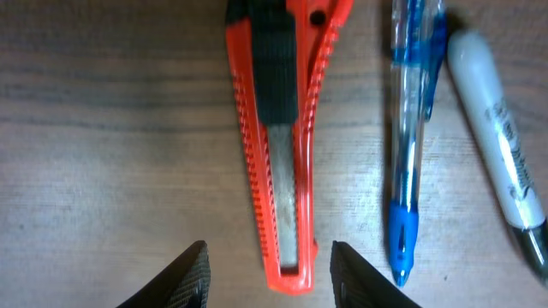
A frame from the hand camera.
Distance and direction, both horizontal and vertical, from the gripper's aim to the red utility knife? [mm]
=> 3 right, 70 up
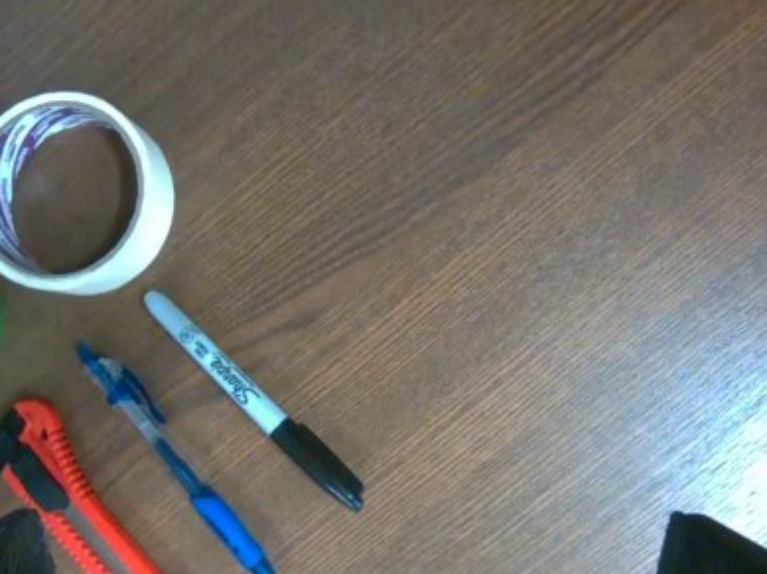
Distance and direction, both horizontal and vertical, from the gripper's aim to the white tape roll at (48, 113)? [mm]
=> 146 left, 32 up
